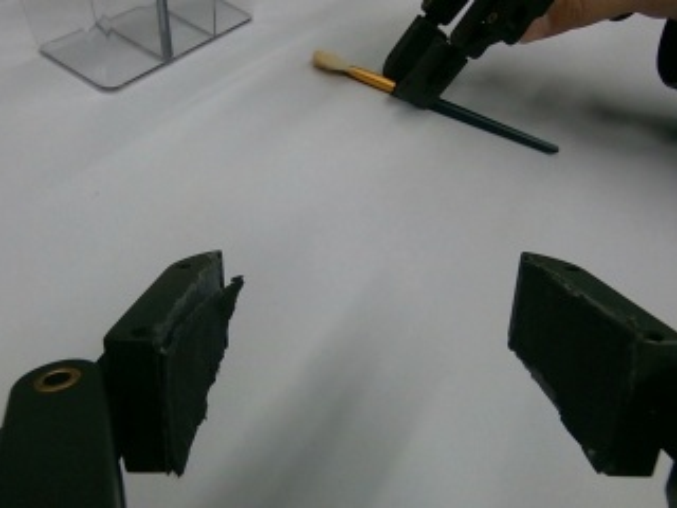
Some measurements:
Input: Camera-to-surface at (398, 174) range?
Output: 25.0cm.
Input: What's the range from the camera to the surface at (644, 437)?
Output: 7.2cm.
Input: Let me know the depth of the surface at (223, 238).
Output: 20.4cm.
Input: Let me know the depth of the surface at (536, 415).
Output: 18.3cm.
Input: Work out how far the surface at (629, 327) is from the camera's viewpoint.
Output: 7.1cm.
Input: the depth at the surface at (49, 225)?
Output: 19.1cm.
Input: Guess how far the surface at (521, 396) is from the lens.
Output: 18.7cm.
Input: Distance, the surface at (398, 174) to the surface at (49, 225)?
Output: 16.9cm.
